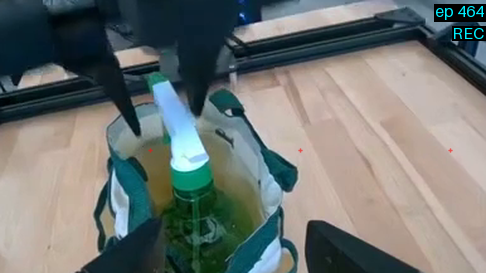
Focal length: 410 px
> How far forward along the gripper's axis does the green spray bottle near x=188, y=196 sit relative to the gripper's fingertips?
18.2 centimetres
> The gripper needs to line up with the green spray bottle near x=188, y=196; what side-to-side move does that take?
left by 2.1 centimetres
